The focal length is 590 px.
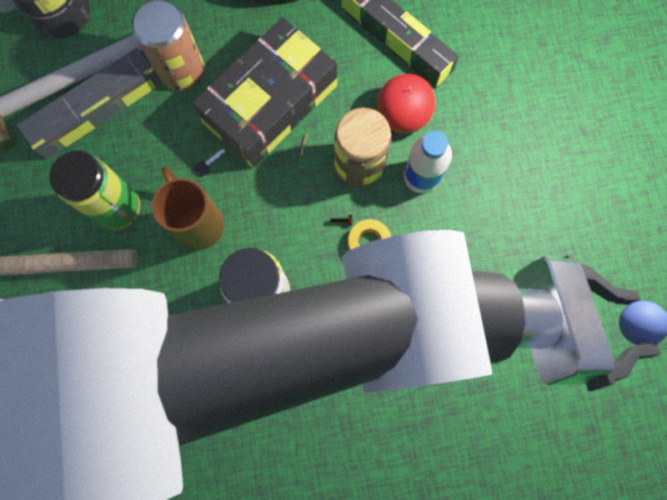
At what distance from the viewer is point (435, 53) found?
804 millimetres

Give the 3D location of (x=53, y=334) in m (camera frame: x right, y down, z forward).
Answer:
(-0.121, 0.037, 0.256)

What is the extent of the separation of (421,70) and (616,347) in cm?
45.3

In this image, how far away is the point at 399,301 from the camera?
0.373 meters

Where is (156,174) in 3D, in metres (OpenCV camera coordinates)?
(-0.245, -0.104, 0.816)

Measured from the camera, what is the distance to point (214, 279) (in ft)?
2.573

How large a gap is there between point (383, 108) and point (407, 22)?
139mm

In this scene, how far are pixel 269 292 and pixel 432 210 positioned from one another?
0.269 metres

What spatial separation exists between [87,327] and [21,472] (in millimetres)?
63

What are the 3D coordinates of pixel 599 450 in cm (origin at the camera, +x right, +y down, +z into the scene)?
(33.0, 24.9, 73.4)

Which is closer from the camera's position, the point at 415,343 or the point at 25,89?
the point at 415,343

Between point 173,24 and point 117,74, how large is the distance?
5.10 inches

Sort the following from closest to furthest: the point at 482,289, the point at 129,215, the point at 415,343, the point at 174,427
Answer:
1. the point at 174,427
2. the point at 415,343
3. the point at 482,289
4. the point at 129,215

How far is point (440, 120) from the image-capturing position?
830mm

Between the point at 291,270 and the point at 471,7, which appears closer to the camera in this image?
the point at 291,270

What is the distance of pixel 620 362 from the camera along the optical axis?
47.4 cm

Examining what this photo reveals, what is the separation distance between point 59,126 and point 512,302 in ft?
2.135

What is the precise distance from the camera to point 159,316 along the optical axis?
0.295m

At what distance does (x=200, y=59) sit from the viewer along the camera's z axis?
0.818 m

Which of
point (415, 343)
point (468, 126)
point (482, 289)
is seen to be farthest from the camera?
point (468, 126)

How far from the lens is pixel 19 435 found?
0.247m

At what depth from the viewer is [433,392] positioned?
75.1 centimetres
